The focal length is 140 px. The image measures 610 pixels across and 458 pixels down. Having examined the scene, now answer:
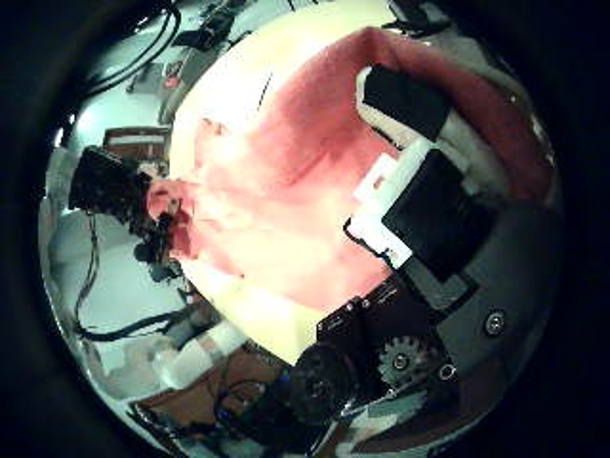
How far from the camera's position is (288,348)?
22.3 centimetres

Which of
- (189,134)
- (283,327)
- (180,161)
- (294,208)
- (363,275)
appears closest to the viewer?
(363,275)

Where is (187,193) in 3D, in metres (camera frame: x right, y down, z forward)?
(-0.204, -0.058, 0.217)

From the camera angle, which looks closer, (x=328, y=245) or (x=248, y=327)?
(x=328, y=245)

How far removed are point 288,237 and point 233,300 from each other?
0.254m

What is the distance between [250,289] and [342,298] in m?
0.173

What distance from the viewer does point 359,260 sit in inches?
4.82

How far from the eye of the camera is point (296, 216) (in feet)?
0.495

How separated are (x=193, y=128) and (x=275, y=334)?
1.747ft

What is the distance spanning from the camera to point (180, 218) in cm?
23.5

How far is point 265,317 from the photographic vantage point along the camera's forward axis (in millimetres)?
236

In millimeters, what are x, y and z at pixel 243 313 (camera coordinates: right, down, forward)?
(-130, 205, 285)

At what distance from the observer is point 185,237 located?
0.246 metres

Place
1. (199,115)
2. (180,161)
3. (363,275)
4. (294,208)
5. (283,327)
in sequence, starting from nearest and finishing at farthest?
(363,275), (294,208), (283,327), (199,115), (180,161)

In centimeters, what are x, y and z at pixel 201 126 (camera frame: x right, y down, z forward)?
(-19.4, -19.4, 21.0)

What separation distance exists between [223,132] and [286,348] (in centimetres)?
41.9

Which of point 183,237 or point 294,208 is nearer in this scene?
point 294,208

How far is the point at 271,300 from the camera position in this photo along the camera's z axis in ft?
0.702

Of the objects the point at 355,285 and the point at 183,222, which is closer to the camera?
the point at 355,285

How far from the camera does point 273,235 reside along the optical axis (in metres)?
0.170

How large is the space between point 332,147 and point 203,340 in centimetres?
52.1

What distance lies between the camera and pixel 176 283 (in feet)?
5.087
